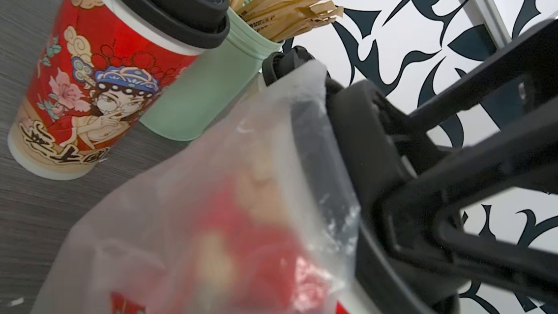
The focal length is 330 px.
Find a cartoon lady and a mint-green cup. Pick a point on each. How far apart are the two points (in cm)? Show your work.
Cartoon lady: pixel (124, 86), depth ≈ 20.1 cm
Mint-green cup: pixel (212, 80), depth ≈ 32.7 cm
Difference across the image ≈ 3.3 cm
Depth difference = 32.7 - 20.1 = 12.6 cm
Distance = sqrt(difference across the image^2 + depth difference^2) = sqrt(3.3^2 + 12.6^2) = 13.0 cm
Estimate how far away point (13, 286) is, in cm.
20.0
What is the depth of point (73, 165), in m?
0.245
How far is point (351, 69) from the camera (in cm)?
75.7
